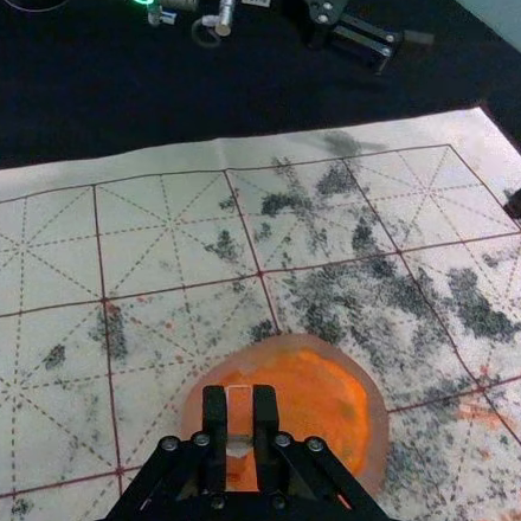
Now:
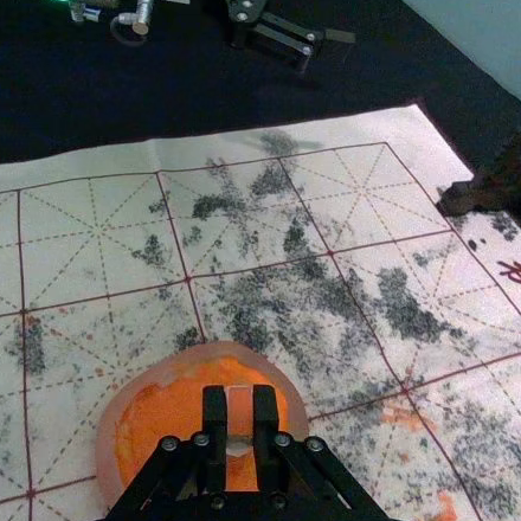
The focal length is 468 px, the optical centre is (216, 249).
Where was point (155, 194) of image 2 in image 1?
[224, 191]
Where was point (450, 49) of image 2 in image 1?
[511, 52]
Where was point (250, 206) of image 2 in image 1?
[317, 205]
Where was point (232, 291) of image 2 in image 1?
[304, 286]
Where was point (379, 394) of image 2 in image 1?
[455, 391]
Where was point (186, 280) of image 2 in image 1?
[258, 274]
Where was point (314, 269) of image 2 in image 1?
[383, 267]
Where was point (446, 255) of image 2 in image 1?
[517, 257]
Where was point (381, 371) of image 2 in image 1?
[456, 368]
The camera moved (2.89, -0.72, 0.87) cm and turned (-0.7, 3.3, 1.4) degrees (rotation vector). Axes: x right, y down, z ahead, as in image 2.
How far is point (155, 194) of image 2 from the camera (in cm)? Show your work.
Match in image 1: (224, 191)
Lens distortion: small
Without the rotation = (224, 191) rotated by (0.7, -3.3, -1.4) degrees = (196, 185)
Shift in x = 196 - 155 = 41 px
Pixels from centre = 196 - 216 = -20 px
Depth = (focal length * move right - pixels from centre * move ahead) / shift = (468 * 2.89 - (-20) * 0.87) / 41 = (1352.52 - (-17.4)) / 41 = 1369.92 / 41 = 33.4 cm
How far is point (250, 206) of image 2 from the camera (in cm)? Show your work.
Match in image 1: (317, 205)
Lens distortion: small
Without the rotation = (317, 205) rotated by (0.7, -3.3, -1.4) degrees = (288, 198)
Shift in x = 288 - 250 = 38 px
Pixels from centre = 288 - 216 = 72 px
Depth = (focal length * move right - pixels from centre * move ahead) / shift = (468 * 2.89 - 72 * 0.87) / 38 = (1352.52 - 62.64) / 38 = 1289.88 / 38 = 33.9 cm
